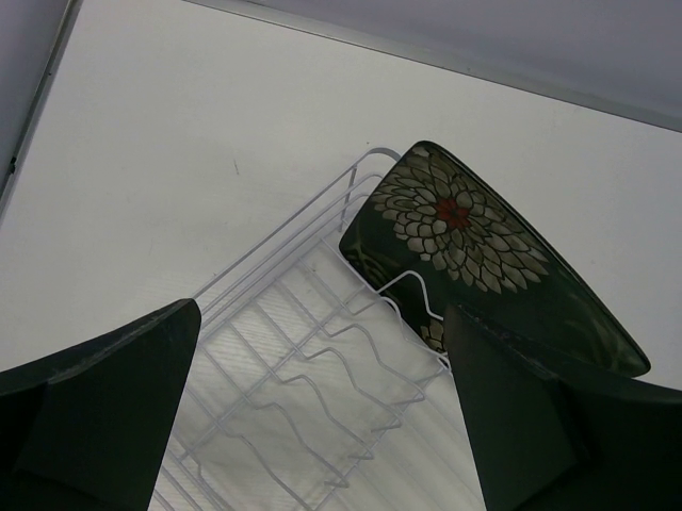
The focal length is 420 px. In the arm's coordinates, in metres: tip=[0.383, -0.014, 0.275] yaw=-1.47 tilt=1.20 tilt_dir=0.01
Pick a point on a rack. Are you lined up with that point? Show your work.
Rack: at (309, 372)
Spot straight below the gripper: (270, 360)
Error right in the image ≈ 0.036 m
Error up in the image ≈ -0.010 m
Image right, in the arm's axes = (cos(yaw), sin(yaw)) = (cos(-1.47), sin(-1.47)) = (0.101, -0.995)
Image up, in the arm's axes = (-sin(yaw), cos(yaw)) = (0.995, 0.101)
Move = error right × image right + error up × image up = 0.036 × (0.101, -0.995) + (-0.010) × (0.995, 0.101) = (-0.006, -0.037) m
Goal = tip + move = (0.383, -0.014) + (-0.006, -0.037) = (0.377, -0.051) m
Length of the move = √((-0.006)² + (-0.037)²) = 0.037 m
Lined up (within 0.02 m)? 0.037 ≥ 0.02, so no
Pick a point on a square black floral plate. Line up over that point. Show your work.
Square black floral plate: at (434, 223)
Spot straight below the gripper: (270, 360)
Error right in the image ≈ 0.099 m
Error up in the image ≈ 0.085 m
Image right, in the arm's axes = (cos(yaw), sin(yaw)) = (cos(-1.47), sin(-1.47)) = (0.101, -0.995)
Image up, in the arm's axes = (-sin(yaw), cos(yaw)) = (0.995, 0.101)
Move = error right × image right + error up × image up = 0.099 × (0.101, -0.995) + 0.085 × (0.995, 0.101) = (0.095, -0.090) m
Goal = tip + move = (0.383, -0.014) + (0.095, -0.090) = (0.478, -0.104) m
Length of the move = √(0.095² + (-0.090)²) = 0.131 m
Lined up already (within 0.02 m)? 0.131 ≥ 0.02, so no
